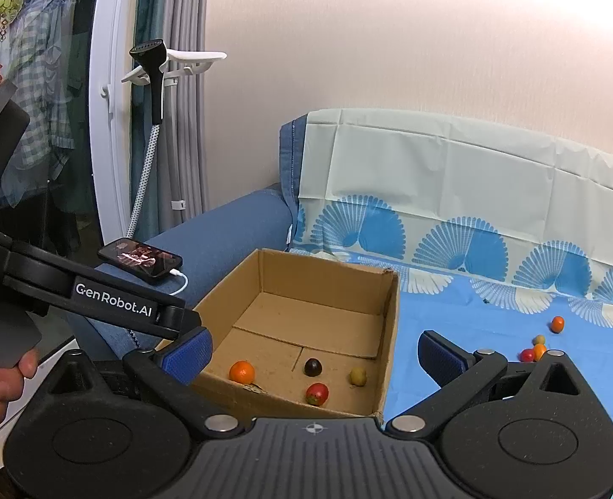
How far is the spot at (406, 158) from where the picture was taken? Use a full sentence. The estimated depth of the spot at (406, 158) from the camera is 790 millimetres.
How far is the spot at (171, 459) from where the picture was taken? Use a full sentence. The estimated depth of the spot at (171, 459) from the camera is 44 millimetres.
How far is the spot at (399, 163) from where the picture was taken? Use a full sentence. The estimated depth of the spot at (399, 163) from the camera is 797 millimetres.
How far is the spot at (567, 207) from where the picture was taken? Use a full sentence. The estimated depth of the spot at (567, 207) from the camera is 651 millimetres.
